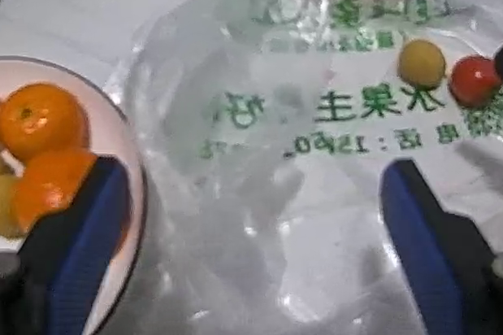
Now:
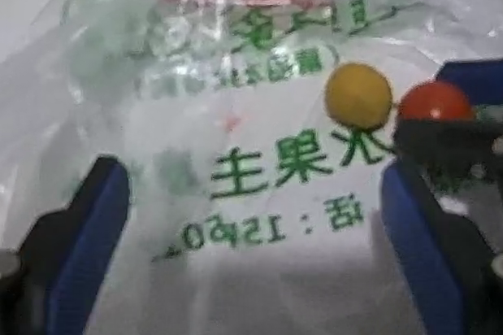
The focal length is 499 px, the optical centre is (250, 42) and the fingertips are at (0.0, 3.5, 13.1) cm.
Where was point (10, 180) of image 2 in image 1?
[166, 95]
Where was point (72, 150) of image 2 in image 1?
[213, 79]
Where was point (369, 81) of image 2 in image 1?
[431, 52]
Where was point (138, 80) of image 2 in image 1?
[259, 38]
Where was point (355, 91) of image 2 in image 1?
[422, 56]
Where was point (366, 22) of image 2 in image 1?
[427, 17]
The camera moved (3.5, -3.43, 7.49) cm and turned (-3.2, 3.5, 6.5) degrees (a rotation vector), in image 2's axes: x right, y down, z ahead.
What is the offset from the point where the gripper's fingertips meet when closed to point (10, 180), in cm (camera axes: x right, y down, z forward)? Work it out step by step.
Match in image 1: (166, 95)
Lens distortion: too large to triangulate
Depth ≈ 14.4 cm
Right of the camera ≈ -7.8 cm
Down from the camera ≈ 4.5 cm
From the fingertips = (right, down, depth) - fingertips = (-7.8, 4.5, 14.4) - (0.0, 3.5, 13.1) = (-7.8, 1.0, 1.3) cm
Between the fingers? no
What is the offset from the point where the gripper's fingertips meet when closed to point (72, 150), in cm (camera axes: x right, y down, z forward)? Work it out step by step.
Match in image 1: (213, 79)
Lens distortion: too large to triangulate
Depth ≈ 17.3 cm
Right of the camera ≈ -6.6 cm
Down from the camera ≈ 4.0 cm
From the fingertips = (right, down, depth) - fingertips = (-6.6, 4.0, 17.3) - (0.0, 3.5, 13.1) = (-6.6, 0.5, 4.2) cm
Between the fingers? no
